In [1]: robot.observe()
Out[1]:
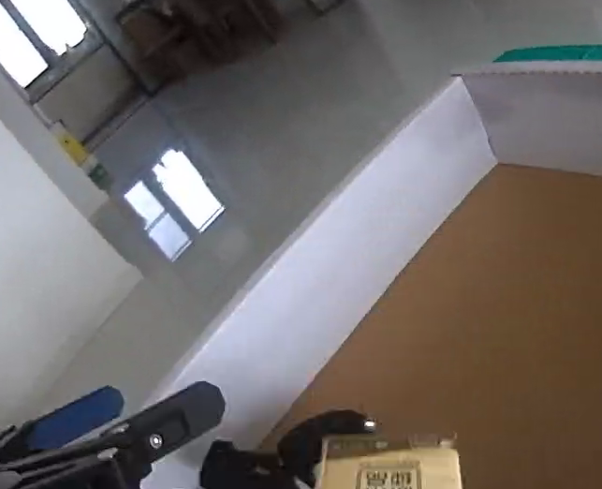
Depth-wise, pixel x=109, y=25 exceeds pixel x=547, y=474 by 4.7 m.
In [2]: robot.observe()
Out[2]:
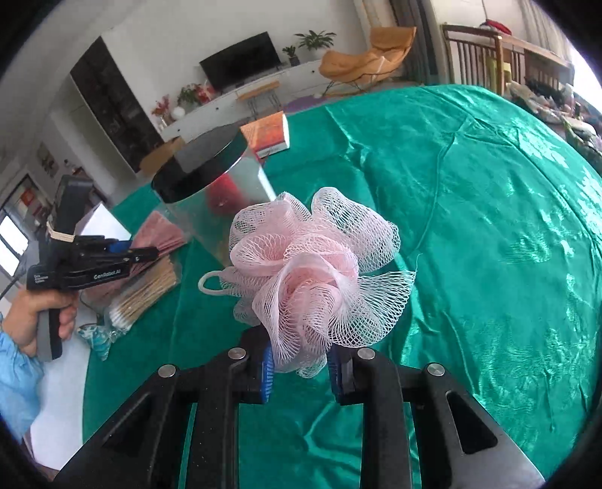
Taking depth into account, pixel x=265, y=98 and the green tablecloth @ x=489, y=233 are 2.7 m apart.
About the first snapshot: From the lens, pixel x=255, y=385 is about 0.4 m away.
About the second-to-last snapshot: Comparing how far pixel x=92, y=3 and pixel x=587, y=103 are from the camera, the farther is pixel x=92, y=3.
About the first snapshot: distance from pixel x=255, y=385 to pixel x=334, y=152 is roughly 1.8 m
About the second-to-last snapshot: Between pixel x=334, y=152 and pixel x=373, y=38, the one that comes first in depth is pixel x=334, y=152.
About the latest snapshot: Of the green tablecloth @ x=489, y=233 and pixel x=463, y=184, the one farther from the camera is pixel x=463, y=184.
